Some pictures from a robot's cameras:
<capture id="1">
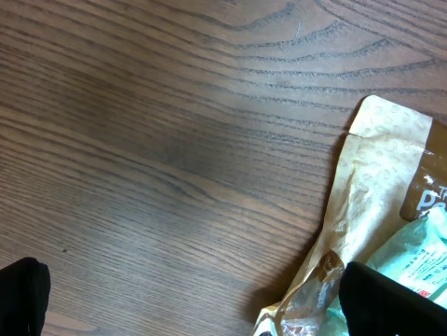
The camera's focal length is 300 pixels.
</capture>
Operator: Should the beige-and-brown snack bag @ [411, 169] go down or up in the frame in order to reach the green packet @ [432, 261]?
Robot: down
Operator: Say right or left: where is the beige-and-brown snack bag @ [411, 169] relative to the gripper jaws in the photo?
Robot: right
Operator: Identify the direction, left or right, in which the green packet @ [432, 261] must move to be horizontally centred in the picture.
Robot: left
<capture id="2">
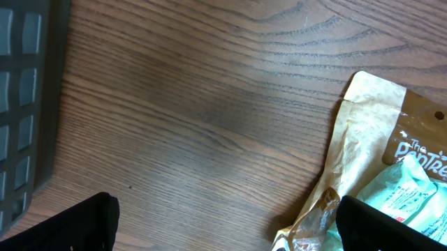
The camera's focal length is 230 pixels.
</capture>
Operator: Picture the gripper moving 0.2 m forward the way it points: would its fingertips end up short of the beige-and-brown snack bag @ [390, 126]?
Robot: no
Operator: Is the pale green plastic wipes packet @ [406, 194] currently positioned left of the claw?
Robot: no
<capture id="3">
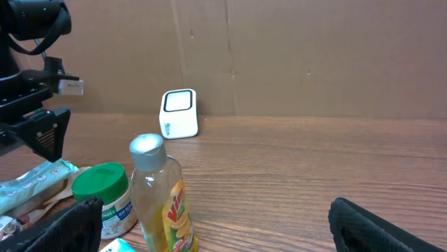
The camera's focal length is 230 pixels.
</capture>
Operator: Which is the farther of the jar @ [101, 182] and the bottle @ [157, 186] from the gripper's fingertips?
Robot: the jar
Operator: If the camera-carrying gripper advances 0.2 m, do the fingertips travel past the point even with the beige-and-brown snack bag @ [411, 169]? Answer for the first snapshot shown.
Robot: yes
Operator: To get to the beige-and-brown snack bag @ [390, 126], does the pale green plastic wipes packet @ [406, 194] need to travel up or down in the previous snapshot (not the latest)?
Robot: up
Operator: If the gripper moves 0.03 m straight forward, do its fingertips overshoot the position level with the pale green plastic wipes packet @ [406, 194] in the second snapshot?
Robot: no
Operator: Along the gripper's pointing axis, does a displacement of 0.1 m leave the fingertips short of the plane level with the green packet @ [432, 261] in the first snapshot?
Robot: no
